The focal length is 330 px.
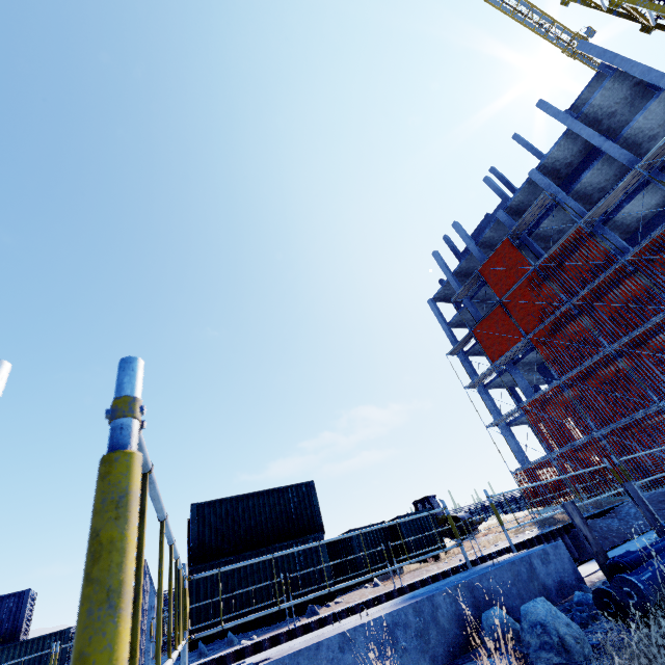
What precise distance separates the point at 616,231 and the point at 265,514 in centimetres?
3064

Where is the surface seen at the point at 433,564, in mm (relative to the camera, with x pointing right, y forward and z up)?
(4401, 14445, -10089)

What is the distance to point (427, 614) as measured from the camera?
10.9ft

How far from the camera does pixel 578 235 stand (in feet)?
76.7

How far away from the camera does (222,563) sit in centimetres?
1334

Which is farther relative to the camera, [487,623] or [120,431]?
[487,623]

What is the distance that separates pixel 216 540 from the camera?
14930 mm

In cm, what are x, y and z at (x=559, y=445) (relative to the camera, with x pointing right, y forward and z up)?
(1656, 2425, -822)

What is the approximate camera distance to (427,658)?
3.10 metres

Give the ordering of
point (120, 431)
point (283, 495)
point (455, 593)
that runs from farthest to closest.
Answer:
1. point (283, 495)
2. point (455, 593)
3. point (120, 431)

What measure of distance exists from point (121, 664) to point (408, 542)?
69.1 ft

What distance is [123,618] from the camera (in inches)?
19.6

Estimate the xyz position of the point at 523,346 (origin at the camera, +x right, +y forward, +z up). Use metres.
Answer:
(16.00, 27.91, -1.18)

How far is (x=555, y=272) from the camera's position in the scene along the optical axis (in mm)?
24734

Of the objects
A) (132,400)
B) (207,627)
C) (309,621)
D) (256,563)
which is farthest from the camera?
(256,563)

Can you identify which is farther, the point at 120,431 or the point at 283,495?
the point at 283,495

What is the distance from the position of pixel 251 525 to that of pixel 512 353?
24.3 meters

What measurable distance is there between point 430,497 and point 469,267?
79.3 ft

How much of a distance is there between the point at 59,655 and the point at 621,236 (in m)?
46.8

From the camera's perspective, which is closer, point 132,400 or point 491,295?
point 132,400

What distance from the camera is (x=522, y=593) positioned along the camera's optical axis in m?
3.79

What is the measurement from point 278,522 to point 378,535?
5834mm

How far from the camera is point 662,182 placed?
2048 centimetres
